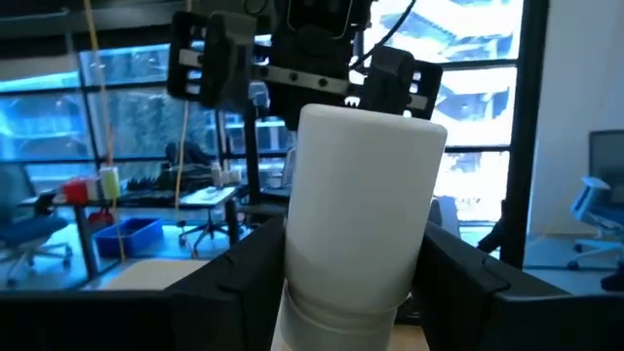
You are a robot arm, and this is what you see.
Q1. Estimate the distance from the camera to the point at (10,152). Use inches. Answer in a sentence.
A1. From the lens, the point at (10,152) is about 148 in away.

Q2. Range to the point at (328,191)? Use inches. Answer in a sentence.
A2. The depth of the point at (328,191) is 3 in.

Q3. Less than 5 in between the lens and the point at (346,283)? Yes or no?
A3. Yes

